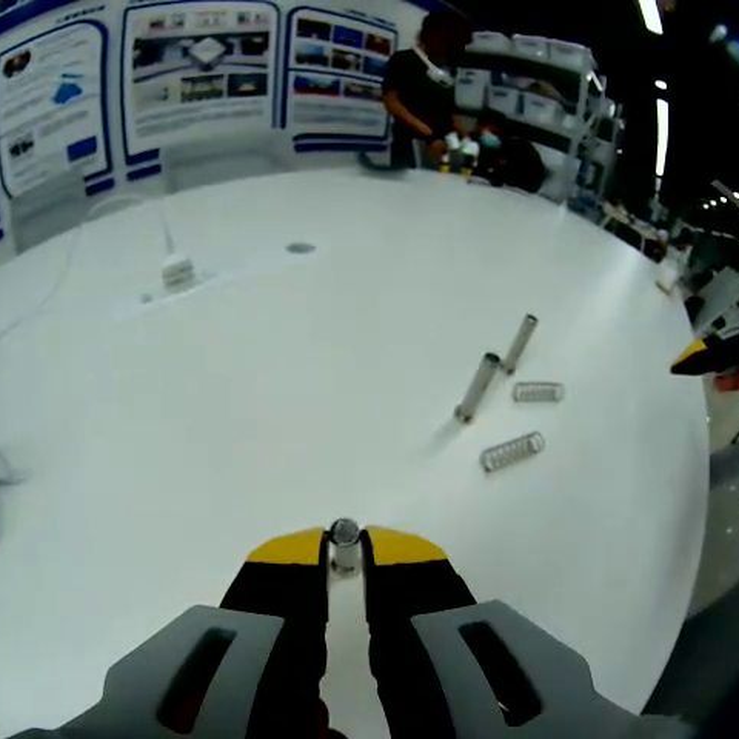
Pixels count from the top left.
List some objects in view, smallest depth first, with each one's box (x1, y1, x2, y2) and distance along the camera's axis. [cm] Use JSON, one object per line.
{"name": "metal spring", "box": [480, 433, 545, 473], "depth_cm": 19.3}
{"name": "metal spring", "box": [513, 382, 565, 402], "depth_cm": 23.8}
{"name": "white power adapter", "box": [162, 254, 197, 293], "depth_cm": 30.1}

